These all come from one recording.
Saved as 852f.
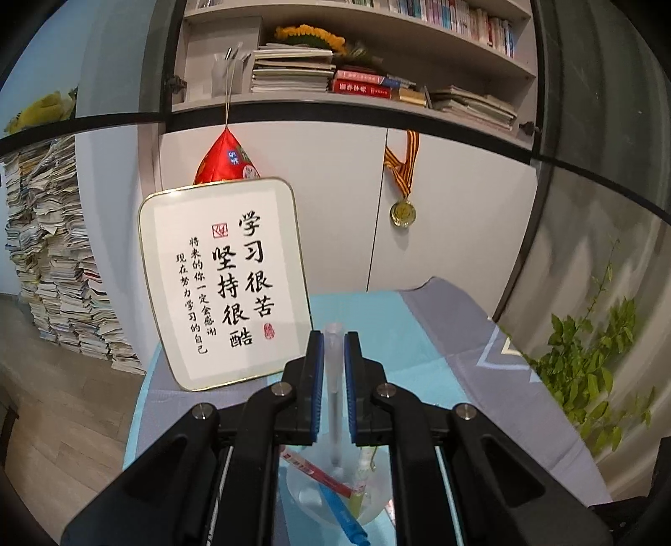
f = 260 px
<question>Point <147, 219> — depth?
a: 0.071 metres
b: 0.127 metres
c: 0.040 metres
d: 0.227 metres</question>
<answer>d</answer>
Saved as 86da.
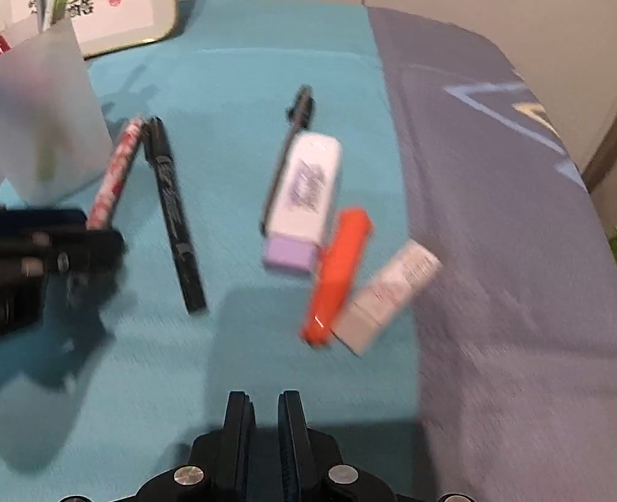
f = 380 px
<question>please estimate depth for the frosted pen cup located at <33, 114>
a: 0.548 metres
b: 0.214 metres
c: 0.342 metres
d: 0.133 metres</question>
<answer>d</answer>
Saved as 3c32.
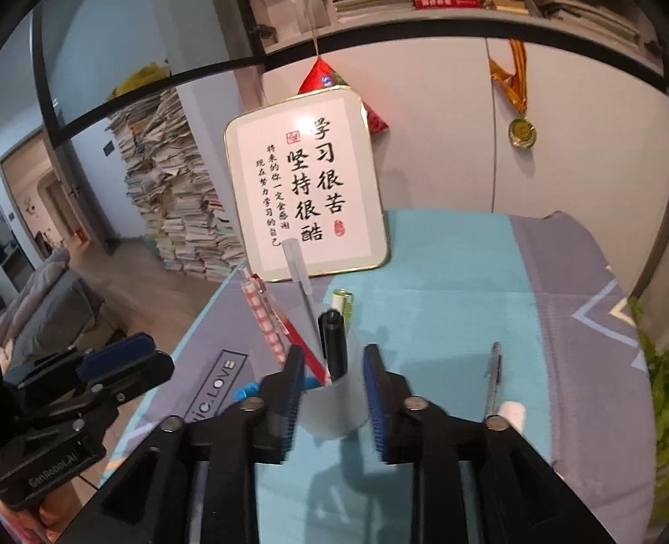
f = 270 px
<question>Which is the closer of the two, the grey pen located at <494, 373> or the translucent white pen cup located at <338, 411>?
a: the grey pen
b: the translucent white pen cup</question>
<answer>b</answer>
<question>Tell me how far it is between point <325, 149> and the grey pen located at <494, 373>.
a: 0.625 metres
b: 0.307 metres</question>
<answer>b</answer>
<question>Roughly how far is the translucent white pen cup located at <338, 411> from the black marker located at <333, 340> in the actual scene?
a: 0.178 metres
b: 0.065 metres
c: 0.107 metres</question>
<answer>b</answer>
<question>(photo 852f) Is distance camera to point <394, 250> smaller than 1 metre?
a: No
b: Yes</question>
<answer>b</answer>
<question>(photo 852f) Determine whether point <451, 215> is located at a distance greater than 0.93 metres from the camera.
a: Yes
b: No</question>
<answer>b</answer>
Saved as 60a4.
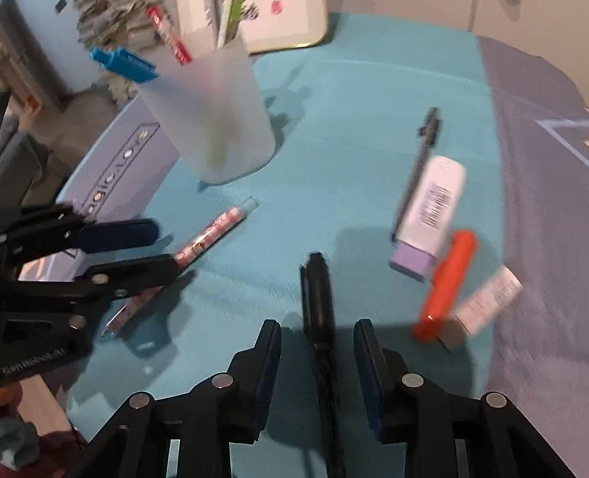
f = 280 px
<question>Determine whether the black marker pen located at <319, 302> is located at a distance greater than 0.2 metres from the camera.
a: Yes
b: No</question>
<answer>b</answer>
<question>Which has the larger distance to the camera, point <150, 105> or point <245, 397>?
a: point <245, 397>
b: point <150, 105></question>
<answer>b</answer>
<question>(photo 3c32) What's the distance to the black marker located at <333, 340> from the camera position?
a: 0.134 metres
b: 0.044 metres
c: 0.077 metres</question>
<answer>a</answer>
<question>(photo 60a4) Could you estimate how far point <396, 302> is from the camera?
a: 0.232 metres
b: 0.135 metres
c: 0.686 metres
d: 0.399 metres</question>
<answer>b</answer>
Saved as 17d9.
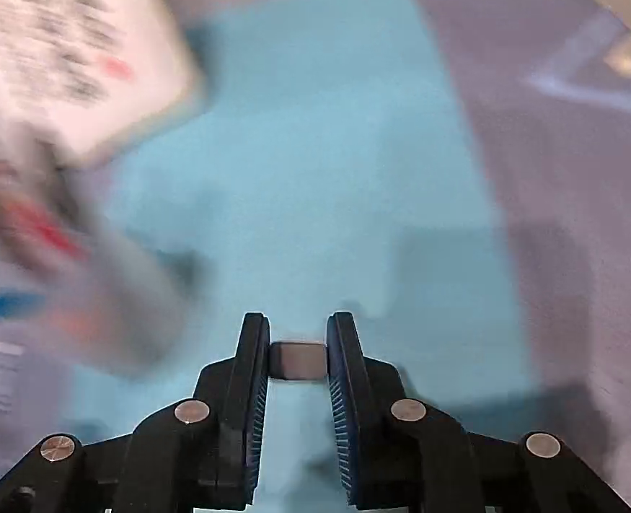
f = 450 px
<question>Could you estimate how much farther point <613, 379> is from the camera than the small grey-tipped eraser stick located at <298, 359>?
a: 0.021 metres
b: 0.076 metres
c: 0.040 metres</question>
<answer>c</answer>
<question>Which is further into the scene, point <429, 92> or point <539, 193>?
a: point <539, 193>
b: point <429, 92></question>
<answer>b</answer>
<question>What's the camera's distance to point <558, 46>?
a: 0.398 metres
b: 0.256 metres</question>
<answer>b</answer>
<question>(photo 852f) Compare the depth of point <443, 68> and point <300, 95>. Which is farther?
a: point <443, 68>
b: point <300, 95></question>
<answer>a</answer>
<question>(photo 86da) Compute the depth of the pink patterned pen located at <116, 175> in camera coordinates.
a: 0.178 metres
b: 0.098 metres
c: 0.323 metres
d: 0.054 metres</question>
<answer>a</answer>
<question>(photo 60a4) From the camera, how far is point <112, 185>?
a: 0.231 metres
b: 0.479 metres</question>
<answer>a</answer>
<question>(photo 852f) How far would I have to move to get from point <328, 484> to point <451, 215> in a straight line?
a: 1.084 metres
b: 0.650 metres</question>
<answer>b</answer>
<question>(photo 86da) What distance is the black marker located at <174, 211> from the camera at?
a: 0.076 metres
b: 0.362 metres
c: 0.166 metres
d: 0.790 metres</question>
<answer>c</answer>
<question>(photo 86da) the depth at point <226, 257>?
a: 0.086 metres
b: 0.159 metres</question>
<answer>b</answer>
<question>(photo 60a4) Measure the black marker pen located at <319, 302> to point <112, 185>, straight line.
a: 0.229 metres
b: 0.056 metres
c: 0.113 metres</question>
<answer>a</answer>
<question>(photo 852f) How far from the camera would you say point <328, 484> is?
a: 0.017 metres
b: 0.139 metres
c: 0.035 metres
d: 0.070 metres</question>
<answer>b</answer>
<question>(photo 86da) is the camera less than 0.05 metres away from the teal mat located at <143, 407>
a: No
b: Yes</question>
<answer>a</answer>
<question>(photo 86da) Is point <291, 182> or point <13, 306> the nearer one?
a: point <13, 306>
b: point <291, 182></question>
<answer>a</answer>
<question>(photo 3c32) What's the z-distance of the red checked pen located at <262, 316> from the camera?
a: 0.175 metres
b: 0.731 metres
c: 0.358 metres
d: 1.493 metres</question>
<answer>a</answer>
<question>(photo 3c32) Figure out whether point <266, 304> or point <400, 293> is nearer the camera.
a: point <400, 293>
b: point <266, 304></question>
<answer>b</answer>
